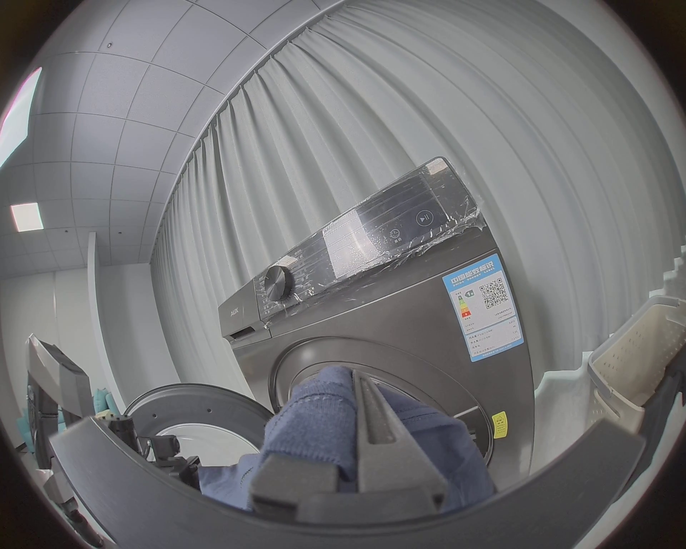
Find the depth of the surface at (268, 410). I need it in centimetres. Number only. 37
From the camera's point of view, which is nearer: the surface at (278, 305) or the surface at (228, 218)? surface at (278, 305)
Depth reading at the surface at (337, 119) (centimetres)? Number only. 81
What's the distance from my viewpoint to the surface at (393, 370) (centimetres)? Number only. 24
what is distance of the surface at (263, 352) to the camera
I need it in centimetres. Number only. 36
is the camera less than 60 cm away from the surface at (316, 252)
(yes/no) Yes.
